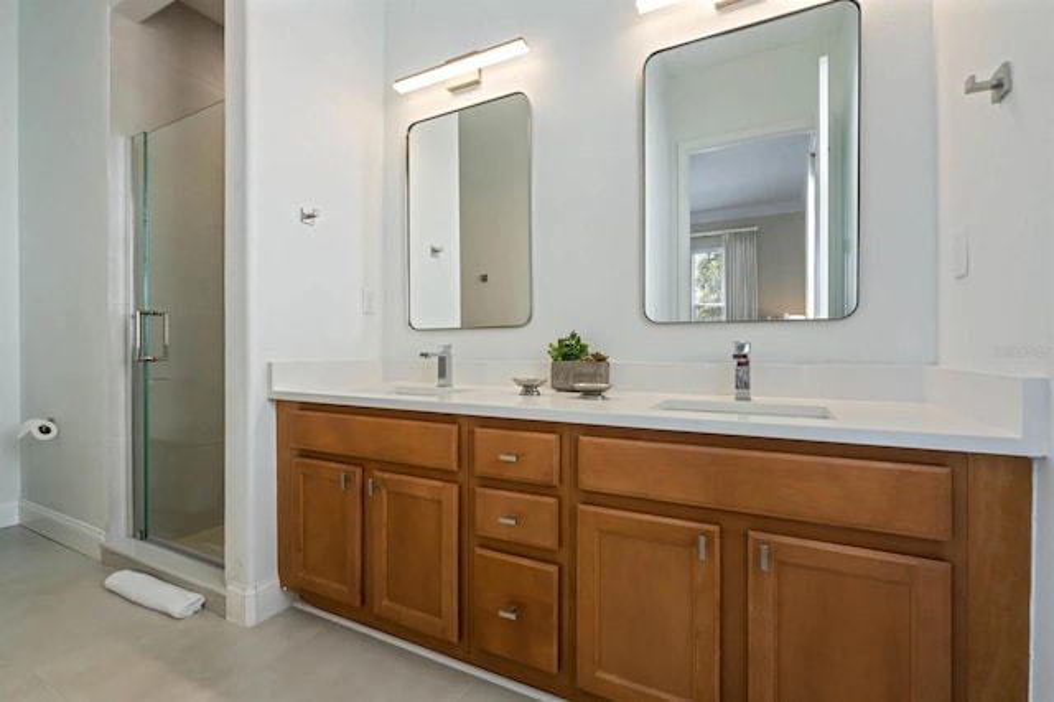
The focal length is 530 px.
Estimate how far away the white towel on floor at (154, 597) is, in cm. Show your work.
Opposite edges: (107, 576), (200, 610)
Actual size ≈ 38.0 cm
Size in the image = √((200 − 107)² + (610 − 576)²) = 99 px
Distance = focal length × actual size / size in the image = 530 × 38.0 / 99 = 203.4 cm
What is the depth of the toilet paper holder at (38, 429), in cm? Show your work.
Opposite edges: (20, 426), (58, 431)
Actual size ≈ 19.4 cm
Size in the image = √((58 − 20)² + (431 − 426)²) = 38 px
Distance = focal length × actual size / size in the image = 530 × 19.4 / 38 = 270.6 cm
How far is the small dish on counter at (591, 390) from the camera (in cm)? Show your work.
Opposite edges: (572, 386), (610, 387)
Actual size ≈ 12.7 cm
Size in the image = √((610 − 572)² + (387 − 386)²) = 38 px
Distance = focal length × actual size / size in the image = 530 × 12.7 / 38 = 177.1 cm
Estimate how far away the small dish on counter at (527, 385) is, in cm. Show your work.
Opposite edges: (513, 381), (545, 382)
Actual size ≈ 11.1 cm
Size in the image = √((545 − 513)² + (382 − 381)²) = 32 px
Distance = focal length × actual size / size in the image = 530 × 11.1 / 32 = 183.8 cm
